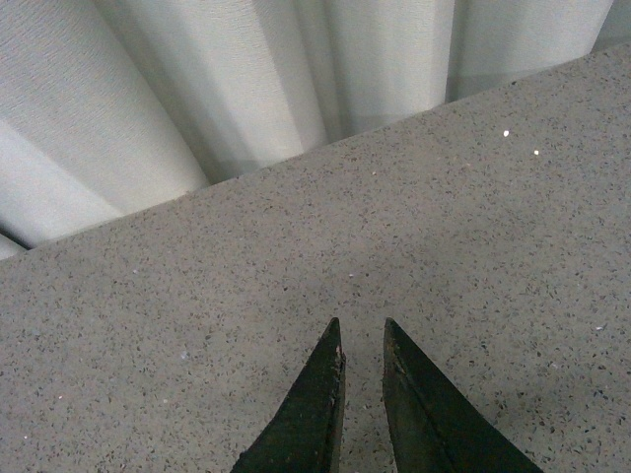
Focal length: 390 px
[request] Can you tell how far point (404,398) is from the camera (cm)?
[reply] Roughly 7.4 centimetres
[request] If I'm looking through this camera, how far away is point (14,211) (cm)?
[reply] Roughly 31.9 centimetres
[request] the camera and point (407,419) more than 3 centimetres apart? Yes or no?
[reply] Yes
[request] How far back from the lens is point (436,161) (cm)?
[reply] Roughly 29.8 centimetres
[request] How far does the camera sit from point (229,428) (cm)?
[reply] Roughly 23.5 centimetres
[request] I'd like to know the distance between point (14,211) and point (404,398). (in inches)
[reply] Roughly 14.3 inches
